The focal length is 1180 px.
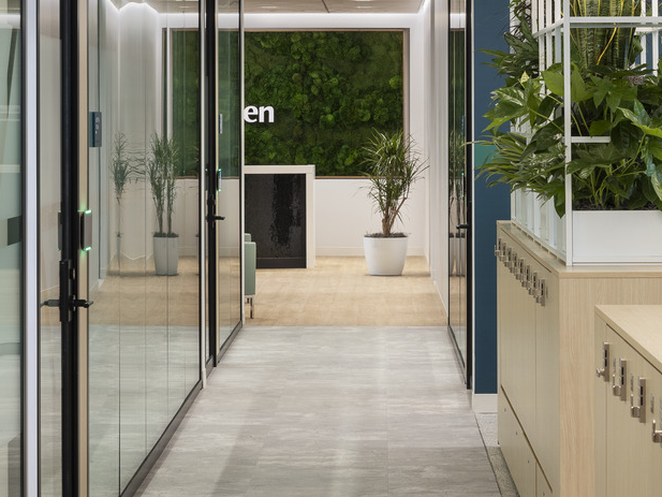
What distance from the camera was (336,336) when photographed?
8.90 meters

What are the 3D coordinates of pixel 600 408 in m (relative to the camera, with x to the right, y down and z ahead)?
(0.69, 0.41, 3.00)

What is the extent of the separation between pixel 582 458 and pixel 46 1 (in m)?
2.19

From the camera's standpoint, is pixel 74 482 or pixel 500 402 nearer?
pixel 74 482

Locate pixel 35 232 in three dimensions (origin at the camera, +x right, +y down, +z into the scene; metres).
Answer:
(-0.86, -0.05, 3.51)

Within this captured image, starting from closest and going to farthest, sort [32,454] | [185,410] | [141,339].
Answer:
[32,454] < [141,339] < [185,410]

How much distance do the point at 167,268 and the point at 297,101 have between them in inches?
367

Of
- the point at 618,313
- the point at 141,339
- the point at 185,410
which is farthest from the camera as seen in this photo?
the point at 185,410

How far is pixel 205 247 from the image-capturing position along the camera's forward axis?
750 centimetres

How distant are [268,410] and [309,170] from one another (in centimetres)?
733

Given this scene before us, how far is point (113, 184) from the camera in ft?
15.0

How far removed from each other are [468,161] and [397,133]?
6850 millimetres

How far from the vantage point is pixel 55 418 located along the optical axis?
384 cm

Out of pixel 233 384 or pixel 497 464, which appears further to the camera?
pixel 233 384

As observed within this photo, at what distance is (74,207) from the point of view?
3.91 metres

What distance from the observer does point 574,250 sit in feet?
12.5

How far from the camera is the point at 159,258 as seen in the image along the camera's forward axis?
18.3 feet

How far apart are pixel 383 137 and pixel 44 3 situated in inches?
377

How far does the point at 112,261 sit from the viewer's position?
14.9 feet

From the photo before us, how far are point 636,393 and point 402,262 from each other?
10114mm

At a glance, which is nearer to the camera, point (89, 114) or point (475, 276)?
point (89, 114)

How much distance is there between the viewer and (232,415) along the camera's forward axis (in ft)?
21.0

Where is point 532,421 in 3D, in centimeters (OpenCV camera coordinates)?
(74, 63, 435)
